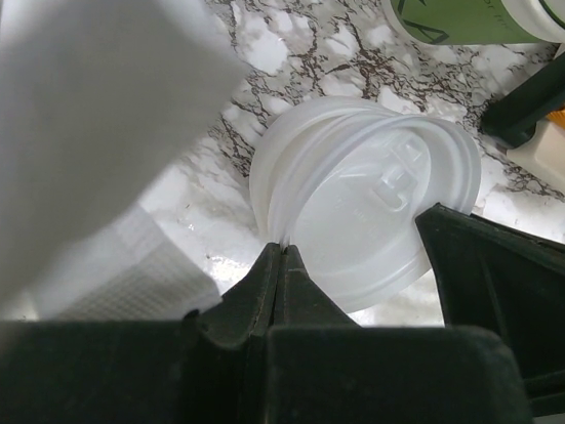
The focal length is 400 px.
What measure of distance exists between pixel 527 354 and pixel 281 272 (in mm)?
95

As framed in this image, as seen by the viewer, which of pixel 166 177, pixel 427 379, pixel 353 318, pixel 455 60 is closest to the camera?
pixel 427 379

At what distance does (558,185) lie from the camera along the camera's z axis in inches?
10.68

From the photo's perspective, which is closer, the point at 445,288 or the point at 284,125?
the point at 445,288

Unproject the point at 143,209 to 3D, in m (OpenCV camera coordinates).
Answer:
(-0.076, -0.002, 0.223)

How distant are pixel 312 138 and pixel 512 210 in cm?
20.0

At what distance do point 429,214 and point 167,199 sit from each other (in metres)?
0.136

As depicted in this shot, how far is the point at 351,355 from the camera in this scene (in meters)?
0.032

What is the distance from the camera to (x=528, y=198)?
29.2cm

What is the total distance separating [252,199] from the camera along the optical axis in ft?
0.672

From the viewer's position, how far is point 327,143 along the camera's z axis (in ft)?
0.519

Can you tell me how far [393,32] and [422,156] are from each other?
0.105 metres

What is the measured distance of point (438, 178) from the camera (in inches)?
6.71

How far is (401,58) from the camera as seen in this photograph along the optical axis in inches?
9.30

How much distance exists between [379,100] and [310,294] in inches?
6.93

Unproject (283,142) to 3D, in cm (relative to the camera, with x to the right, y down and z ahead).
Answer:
(0.1, -3.2, 18.3)

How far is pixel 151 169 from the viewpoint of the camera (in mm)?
219

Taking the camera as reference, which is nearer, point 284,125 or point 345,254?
point 345,254

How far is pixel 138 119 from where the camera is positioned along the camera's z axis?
0.210m

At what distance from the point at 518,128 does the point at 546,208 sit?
9.6 cm

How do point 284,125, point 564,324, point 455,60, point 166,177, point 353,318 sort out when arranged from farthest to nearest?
point 353,318, point 455,60, point 166,177, point 284,125, point 564,324

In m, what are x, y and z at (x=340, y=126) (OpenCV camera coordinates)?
(0.024, -0.036, 0.166)

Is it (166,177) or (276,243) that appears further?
(166,177)
